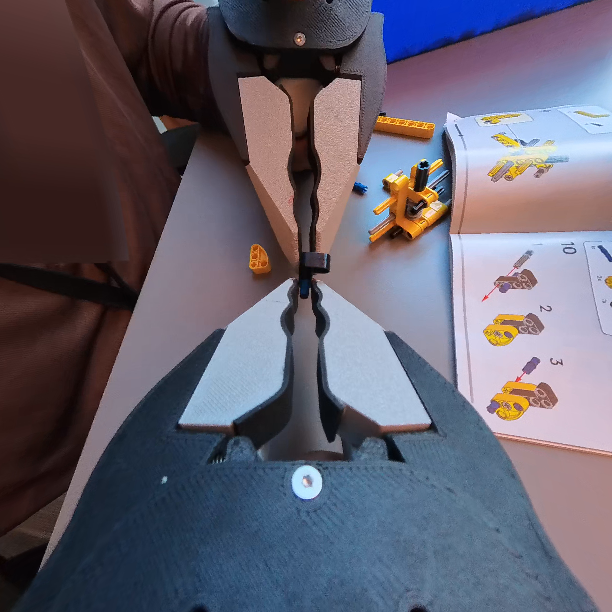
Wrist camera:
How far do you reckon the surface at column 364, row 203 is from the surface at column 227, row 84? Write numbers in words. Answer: One hundred seventeen millimetres.
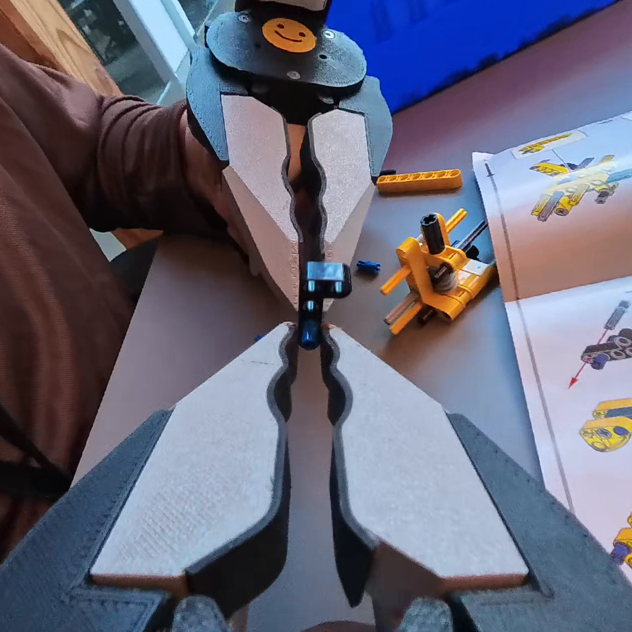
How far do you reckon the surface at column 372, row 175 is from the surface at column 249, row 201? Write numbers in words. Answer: Fifty-four millimetres.
